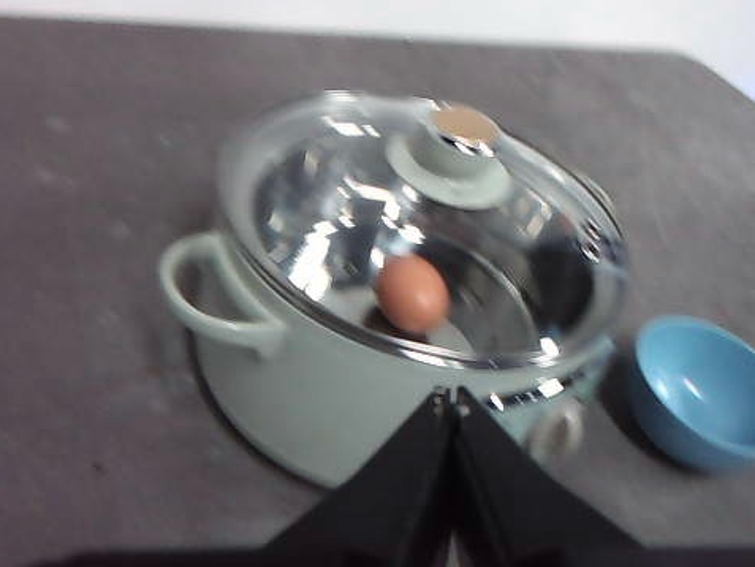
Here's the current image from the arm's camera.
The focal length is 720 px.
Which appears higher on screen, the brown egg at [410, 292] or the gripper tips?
the brown egg at [410, 292]
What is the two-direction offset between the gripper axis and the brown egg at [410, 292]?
0.9 inches left, then 3.8 inches down
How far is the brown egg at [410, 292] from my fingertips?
12.0 inches
